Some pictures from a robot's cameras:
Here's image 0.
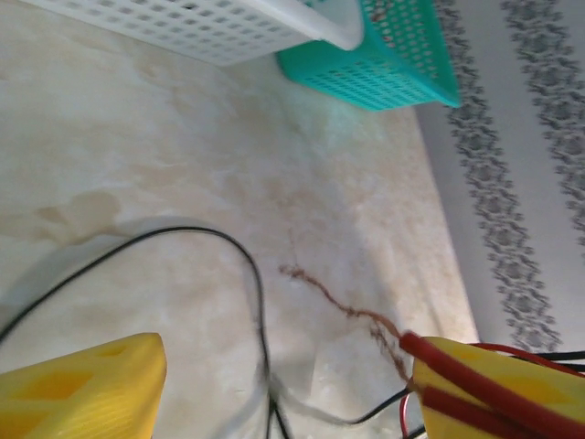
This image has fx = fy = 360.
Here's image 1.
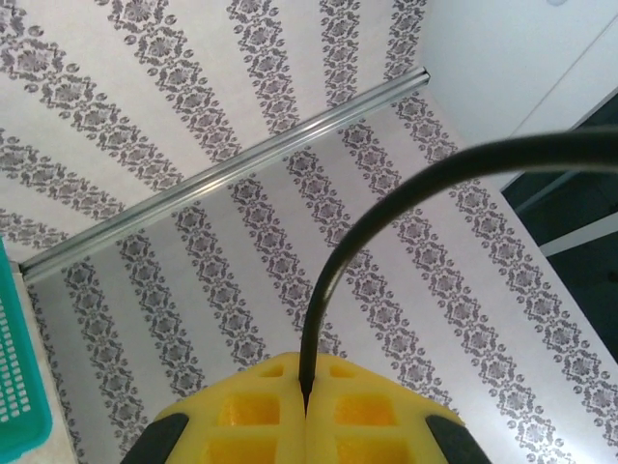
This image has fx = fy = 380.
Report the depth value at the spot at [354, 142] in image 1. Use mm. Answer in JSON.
{"estimate_mm": 819}
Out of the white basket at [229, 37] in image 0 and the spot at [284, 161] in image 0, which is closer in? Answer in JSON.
{"estimate": "white basket at [229, 37] in image 0"}
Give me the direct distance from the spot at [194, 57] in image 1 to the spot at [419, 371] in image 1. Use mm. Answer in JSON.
{"estimate_mm": 648}
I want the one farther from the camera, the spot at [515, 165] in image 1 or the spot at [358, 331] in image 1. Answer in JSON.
{"estimate": "spot at [358, 331] in image 1"}
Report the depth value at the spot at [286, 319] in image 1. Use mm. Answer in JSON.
{"estimate_mm": 749}
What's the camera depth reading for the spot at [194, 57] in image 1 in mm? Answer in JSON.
{"estimate_mm": 535}
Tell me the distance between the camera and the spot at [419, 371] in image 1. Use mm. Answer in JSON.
{"estimate_mm": 703}
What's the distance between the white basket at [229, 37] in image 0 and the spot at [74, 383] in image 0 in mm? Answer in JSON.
{"estimate_mm": 214}
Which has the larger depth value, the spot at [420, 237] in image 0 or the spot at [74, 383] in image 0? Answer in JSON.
{"estimate": "spot at [420, 237] in image 0"}
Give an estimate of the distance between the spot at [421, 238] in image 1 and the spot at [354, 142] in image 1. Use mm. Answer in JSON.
{"estimate_mm": 248}
